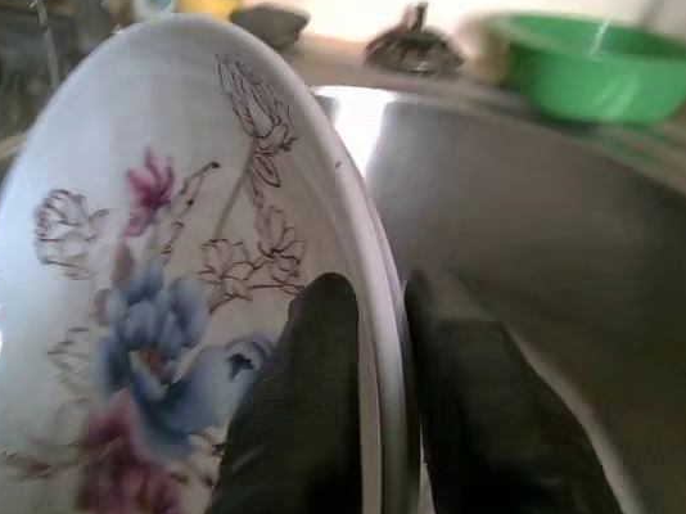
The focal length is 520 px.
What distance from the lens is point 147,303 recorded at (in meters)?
0.16

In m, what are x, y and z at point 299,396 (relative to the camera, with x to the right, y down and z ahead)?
(-0.005, 0.017, 0.064)

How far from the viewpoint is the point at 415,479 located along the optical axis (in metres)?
0.07

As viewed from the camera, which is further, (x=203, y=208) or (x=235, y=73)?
(x=203, y=208)

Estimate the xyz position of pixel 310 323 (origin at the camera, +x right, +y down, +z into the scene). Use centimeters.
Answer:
(-0.5, 1.0, 7.7)

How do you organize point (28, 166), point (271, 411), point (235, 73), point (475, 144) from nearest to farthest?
point (271, 411) < point (235, 73) < point (28, 166) < point (475, 144)

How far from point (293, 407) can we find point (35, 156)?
15.5 cm

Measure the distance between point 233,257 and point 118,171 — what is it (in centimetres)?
5.7

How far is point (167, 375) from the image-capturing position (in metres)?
0.15

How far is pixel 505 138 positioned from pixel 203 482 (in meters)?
0.29

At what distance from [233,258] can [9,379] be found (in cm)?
10.5

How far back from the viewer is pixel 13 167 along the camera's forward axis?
0.18 metres

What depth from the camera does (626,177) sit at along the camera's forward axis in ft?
1.00

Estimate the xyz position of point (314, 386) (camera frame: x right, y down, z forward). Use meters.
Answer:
(-0.004, 0.016, 0.065)

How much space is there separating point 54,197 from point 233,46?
0.10 m

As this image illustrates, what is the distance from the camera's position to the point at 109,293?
17.0 cm

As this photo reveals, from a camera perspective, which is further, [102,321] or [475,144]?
[475,144]

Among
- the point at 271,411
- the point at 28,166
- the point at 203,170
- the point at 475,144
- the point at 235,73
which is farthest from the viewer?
the point at 475,144

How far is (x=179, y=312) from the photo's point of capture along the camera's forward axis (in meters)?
0.15

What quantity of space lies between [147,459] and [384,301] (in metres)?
0.10

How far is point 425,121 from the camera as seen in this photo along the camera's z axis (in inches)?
14.02

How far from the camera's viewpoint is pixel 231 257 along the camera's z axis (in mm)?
141

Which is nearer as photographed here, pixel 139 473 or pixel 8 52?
pixel 139 473
